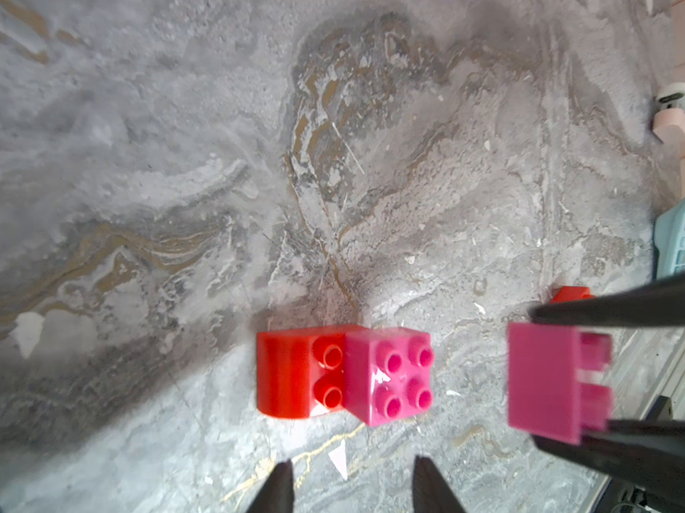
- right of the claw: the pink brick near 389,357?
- yes
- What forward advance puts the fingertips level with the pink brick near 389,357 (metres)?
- about 0.036 metres
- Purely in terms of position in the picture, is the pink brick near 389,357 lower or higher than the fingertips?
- higher
